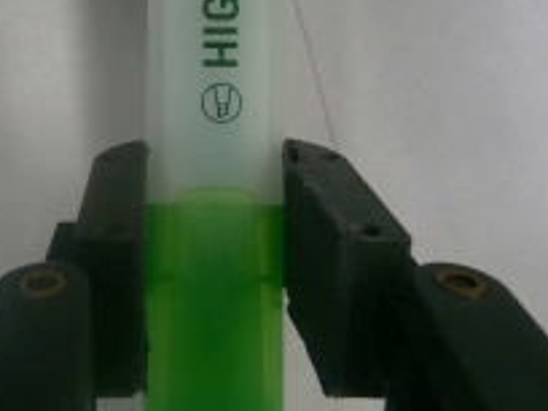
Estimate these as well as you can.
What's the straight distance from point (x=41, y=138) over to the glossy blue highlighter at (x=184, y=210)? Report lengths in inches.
I can't tell, because I don't see any glossy blue highlighter.
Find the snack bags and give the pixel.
I can't find the snack bags in this picture.
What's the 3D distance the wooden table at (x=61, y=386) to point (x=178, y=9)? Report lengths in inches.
There isn't a wooden table in this view.
